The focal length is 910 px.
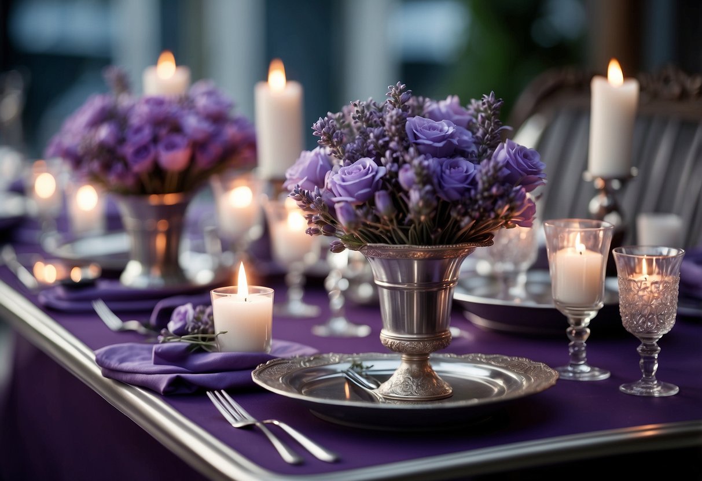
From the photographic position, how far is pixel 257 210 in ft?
6.21

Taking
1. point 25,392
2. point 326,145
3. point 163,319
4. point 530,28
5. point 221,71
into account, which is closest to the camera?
point 326,145

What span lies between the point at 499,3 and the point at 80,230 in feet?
11.6

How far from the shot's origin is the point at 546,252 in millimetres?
1848

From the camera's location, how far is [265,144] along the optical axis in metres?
1.84

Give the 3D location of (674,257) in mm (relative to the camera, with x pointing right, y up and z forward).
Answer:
(390, -21, 1102)

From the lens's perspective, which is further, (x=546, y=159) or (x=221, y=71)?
(x=221, y=71)

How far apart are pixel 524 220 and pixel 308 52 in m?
6.16

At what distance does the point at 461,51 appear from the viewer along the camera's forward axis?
17.4 feet

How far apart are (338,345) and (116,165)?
602mm

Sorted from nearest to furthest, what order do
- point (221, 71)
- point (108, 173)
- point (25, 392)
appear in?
point (108, 173), point (25, 392), point (221, 71)

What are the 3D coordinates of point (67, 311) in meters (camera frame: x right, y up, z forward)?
(-0.50, -0.13, 1.61)

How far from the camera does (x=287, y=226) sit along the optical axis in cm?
165

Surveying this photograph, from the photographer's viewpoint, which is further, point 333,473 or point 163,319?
point 163,319

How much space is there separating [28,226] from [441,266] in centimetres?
176

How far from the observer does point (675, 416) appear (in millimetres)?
1018

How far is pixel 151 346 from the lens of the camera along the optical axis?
130cm

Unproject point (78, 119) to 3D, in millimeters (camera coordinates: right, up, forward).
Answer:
(-525, 232, 1759)

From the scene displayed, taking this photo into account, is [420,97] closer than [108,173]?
Yes

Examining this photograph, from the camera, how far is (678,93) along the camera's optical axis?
227 cm

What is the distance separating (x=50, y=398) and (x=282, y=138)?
78cm

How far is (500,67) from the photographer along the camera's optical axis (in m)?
5.18

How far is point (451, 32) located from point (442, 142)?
17.4 feet
